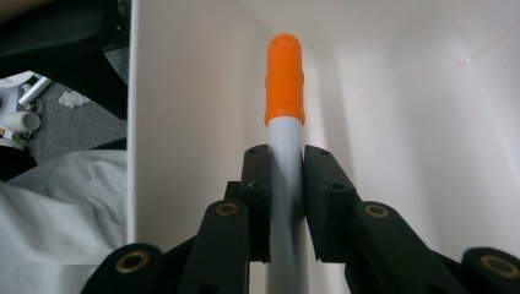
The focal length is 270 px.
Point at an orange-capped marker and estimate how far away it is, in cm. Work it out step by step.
Location: (283, 79)
Endpoints: (266, 79), (303, 79)
Size in pixels = 303 − 266 = 37 px
True size ≈ 1.8 cm
Depth = focal length × true size / size in pixels = 270 × 1.8 / 37 = 13.1 cm
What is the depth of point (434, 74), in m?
0.185
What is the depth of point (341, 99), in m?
0.204
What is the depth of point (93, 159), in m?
0.366
